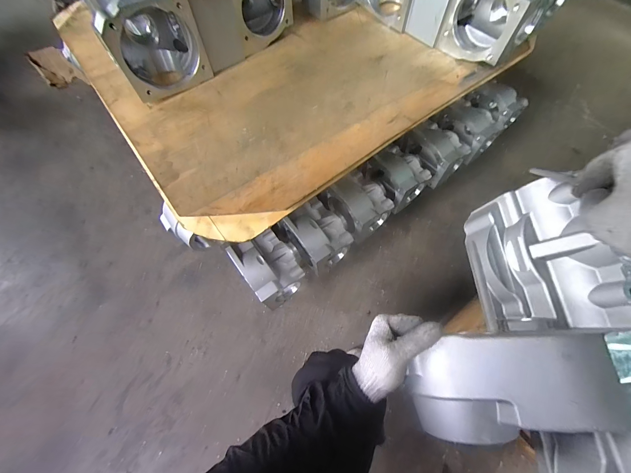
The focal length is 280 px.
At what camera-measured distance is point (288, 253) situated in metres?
0.726

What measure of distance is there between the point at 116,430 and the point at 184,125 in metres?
0.891

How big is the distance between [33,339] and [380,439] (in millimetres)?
1132

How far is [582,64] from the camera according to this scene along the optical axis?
1370mm

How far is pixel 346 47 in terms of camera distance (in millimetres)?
728

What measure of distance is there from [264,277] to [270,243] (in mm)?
107

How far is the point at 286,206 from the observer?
52.7 cm

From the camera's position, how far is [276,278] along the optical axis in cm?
68.8

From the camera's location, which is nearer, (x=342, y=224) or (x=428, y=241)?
(x=342, y=224)

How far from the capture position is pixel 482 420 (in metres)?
0.289

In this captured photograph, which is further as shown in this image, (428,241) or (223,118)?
(428,241)

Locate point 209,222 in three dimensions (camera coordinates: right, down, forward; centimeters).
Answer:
(-20.8, -2.8, 54.5)

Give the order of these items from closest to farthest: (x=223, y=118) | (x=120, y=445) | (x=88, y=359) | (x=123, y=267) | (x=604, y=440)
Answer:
(x=604, y=440) < (x=223, y=118) < (x=120, y=445) < (x=88, y=359) < (x=123, y=267)

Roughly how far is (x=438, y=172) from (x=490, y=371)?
2.224 ft

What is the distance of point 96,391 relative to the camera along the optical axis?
33.86 inches

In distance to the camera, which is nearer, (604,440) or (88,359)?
(604,440)

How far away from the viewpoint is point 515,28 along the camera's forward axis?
572 mm

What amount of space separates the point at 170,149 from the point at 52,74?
1058mm

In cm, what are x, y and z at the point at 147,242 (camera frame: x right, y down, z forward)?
(-64.6, 2.3, 106.1)

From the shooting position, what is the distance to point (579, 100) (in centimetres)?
131.2

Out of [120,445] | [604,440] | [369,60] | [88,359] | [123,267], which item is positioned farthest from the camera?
[123,267]

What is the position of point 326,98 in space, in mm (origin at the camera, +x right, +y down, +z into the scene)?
(26, -322, 644)

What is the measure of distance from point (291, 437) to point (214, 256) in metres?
0.772
